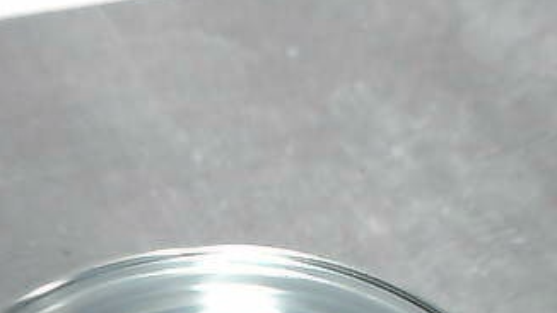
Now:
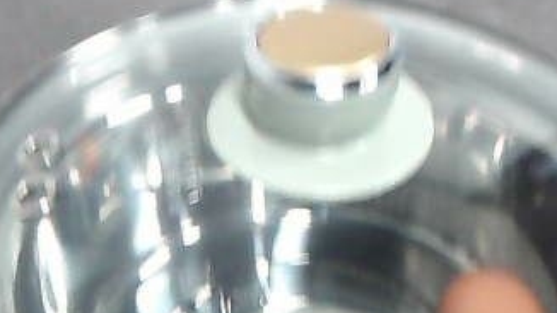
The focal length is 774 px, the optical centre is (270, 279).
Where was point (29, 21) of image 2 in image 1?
out of view
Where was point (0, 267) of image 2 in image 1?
out of view
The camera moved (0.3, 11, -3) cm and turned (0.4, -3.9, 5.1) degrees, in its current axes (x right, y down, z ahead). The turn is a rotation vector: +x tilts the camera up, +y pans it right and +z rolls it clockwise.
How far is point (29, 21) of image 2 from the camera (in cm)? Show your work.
Same point in image 1: out of view, so can't triangulate
Estimated depth ≈ 64.1 cm
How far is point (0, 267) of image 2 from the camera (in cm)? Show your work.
Same point in image 1: out of view, so can't triangulate
Estimated depth ≈ 25.8 cm
